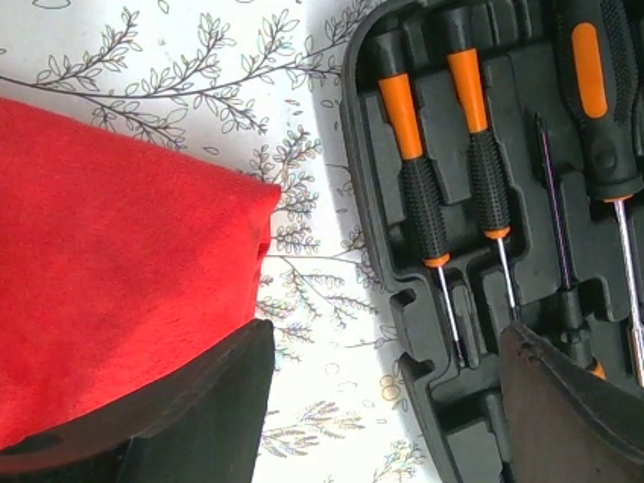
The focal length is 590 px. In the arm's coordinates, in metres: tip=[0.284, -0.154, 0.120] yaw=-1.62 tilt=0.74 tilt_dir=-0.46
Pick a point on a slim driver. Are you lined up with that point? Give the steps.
Slim driver: pixel (555, 228)
Where the gripper would land if lowered vertically: (296, 251)
Error right in the image ≈ 0.111 m
Error up in the image ≈ 0.008 m
Image right, in the arm's axes = (cos(yaw), sin(yaw)) = (cos(-1.62), sin(-1.62)) = (-0.049, -0.999)
Image up, in the arm's axes = (-sin(yaw), cos(yaw)) = (0.999, -0.049)
Move = error right * image right + error up * image up = 0.111 * (-0.049, -0.999) + 0.008 * (0.999, -0.049) = (0.003, -0.111) m
Goal = tip + move = (0.284, -0.154) + (0.003, -0.111) = (0.287, -0.265) m
Length of the move = sqrt(0.003^2 + (-0.111)^2) = 0.111 m
Lined up (within 0.02 m)? 0.111 >= 0.02, so no
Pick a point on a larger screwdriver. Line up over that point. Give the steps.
Larger screwdriver: pixel (594, 67)
Where the gripper would land if lowered vertically: (296, 251)
Error right in the image ≈ 0.119 m
Error up in the image ≈ 0.077 m
Image right, in the arm's axes = (cos(yaw), sin(yaw)) = (cos(-1.62), sin(-1.62)) = (-0.049, -0.999)
Image up, in the arm's axes = (-sin(yaw), cos(yaw)) = (0.999, -0.049)
Move = error right * image right + error up * image up = 0.119 * (-0.049, -0.999) + 0.077 * (0.999, -0.049) = (0.071, -0.123) m
Goal = tip + move = (0.284, -0.154) + (0.071, -0.123) = (0.355, -0.277) m
Length of the move = sqrt(0.071^2 + (-0.123)^2) = 0.142 m
Lined up before the move (within 0.02 m)? 0.142 >= 0.02, so no
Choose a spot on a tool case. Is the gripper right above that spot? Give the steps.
Tool case: pixel (426, 401)
Where the gripper would land if lowered vertically: (296, 251)
Error right in the image ≈ 0.048 m
Error up in the image ≈ -0.064 m
Image right, in the arm's axes = (cos(yaw), sin(yaw)) = (cos(-1.62), sin(-1.62)) = (-0.049, -0.999)
Image up, in the arm's axes = (-sin(yaw), cos(yaw)) = (0.999, -0.049)
Move = error right * image right + error up * image up = 0.048 * (-0.049, -0.999) + (-0.064) * (0.999, -0.049) = (-0.066, -0.045) m
Goal = tip + move = (0.284, -0.154) + (-0.066, -0.045) = (0.218, -0.199) m
Length of the move = sqrt((-0.066)^2 + (-0.045)^2) = 0.080 m
Lined up (within 0.02 m)? 0.080 >= 0.02, so no
